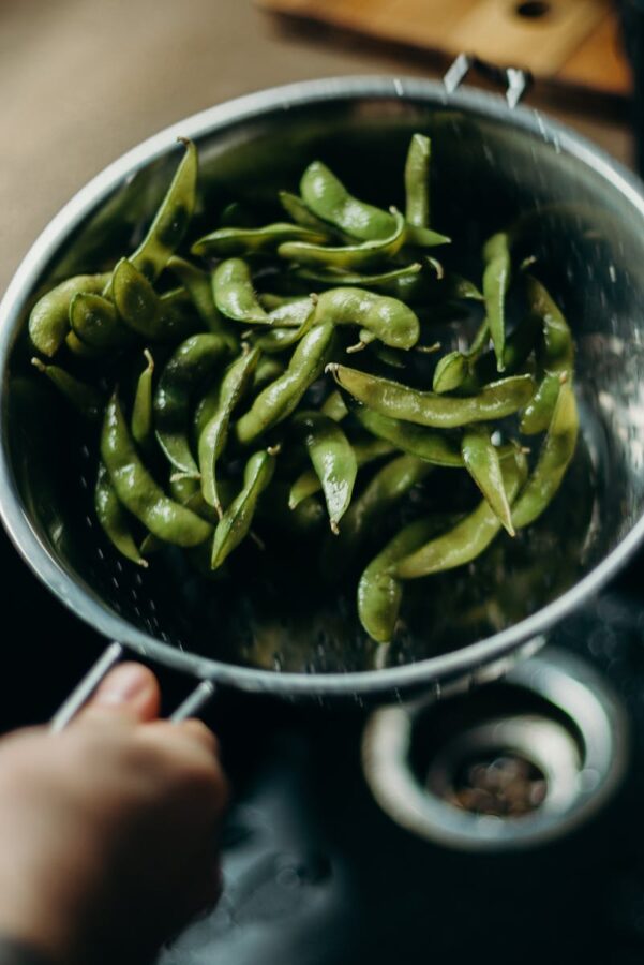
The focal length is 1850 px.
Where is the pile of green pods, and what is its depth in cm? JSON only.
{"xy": [290, 391], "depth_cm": 63.1}
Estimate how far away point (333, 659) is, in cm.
65.4
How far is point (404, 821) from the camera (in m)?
0.76
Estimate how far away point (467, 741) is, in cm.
78.8
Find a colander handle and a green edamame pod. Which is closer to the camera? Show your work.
Colander handle: at (96, 678), depth ≈ 57.2 cm
Green edamame pod: at (432, 402), depth ≈ 63.2 cm
Compare the depths: 57.2 < 63.2
Closer: colander handle
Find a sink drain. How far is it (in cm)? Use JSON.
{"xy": [499, 757], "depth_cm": 78.4}
